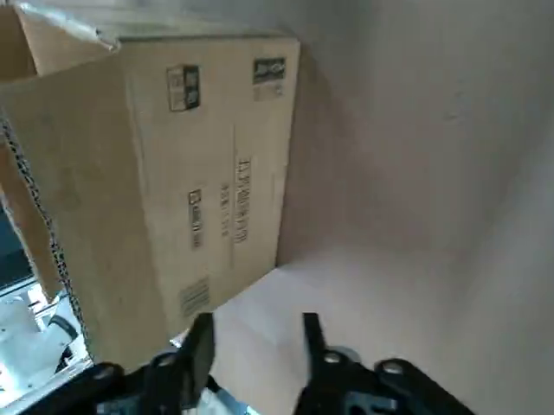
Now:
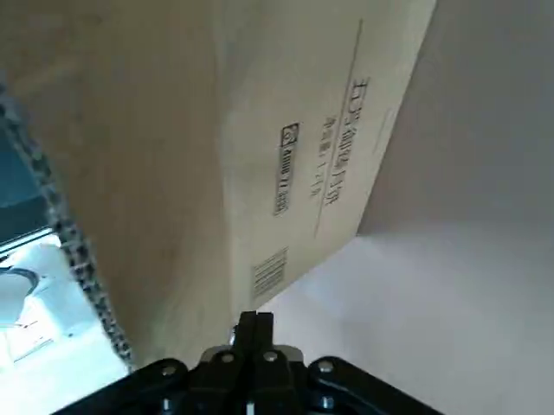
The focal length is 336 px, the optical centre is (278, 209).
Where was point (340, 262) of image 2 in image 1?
[269, 289]
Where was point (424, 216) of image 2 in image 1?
[315, 246]
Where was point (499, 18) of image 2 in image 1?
[327, 119]
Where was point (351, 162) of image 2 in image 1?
[250, 211]
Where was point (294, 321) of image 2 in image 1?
[243, 350]
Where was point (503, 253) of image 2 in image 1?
[362, 268]
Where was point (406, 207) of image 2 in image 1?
[303, 241]
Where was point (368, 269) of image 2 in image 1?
[288, 292]
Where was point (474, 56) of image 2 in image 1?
[321, 139]
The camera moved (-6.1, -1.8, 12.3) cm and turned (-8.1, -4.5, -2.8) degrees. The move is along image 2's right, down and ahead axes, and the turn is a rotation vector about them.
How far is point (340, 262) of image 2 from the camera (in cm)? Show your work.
Match in image 1: (269, 289)
Lens distortion: small
Corrected for the turn = (269, 289) rotated by (8.1, 4.5, 2.8) degrees = (293, 240)
Shift in x = 293 - 340 = -47 px
Pixels from centre = 293 - 278 = 15 px
Depth = (focal length · move right - pixels from centre · move ahead) / shift = (336 · (-6.1) - 15 · 12.3) / (-47) = (-2049.6 - 184.5) / (-47) = -2234.1 / (-47) = 47.5 cm
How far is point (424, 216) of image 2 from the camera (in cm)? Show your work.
Match in image 1: (315, 246)
Lens distortion: small
Corrected for the turn = (315, 246) rotated by (8.1, 4.5, 2.8) degrees = (341, 201)
Shift in x = 341 - 424 = -83 px
Pixels from centre = 341 - 278 = 63 px
Depth = (focal length · move right - pixels from centre · move ahead) / shift = (336 · (-6.1) - 63 · 12.3) / (-83) = (-2049.6 - 774.9) / (-83) = -2824.5 / (-83) = 34.0 cm
